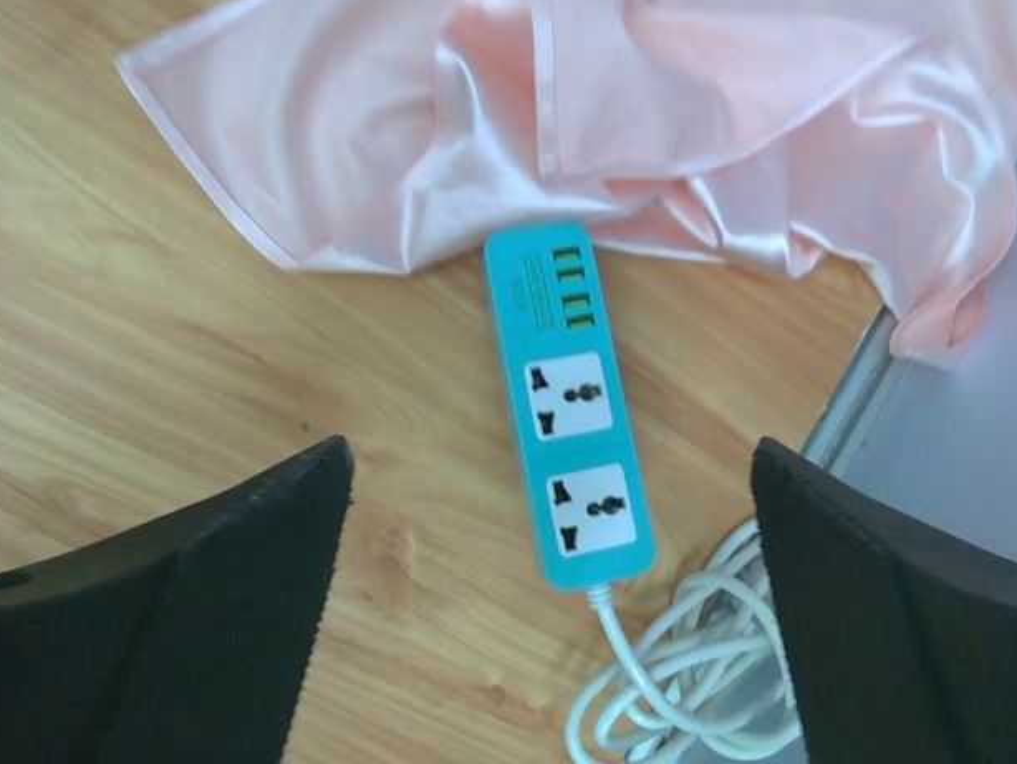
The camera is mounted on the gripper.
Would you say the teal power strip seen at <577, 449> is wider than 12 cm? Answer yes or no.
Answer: No.
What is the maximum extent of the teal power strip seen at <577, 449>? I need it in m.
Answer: About 0.16 m.
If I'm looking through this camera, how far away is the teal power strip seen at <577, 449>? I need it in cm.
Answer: About 31 cm.
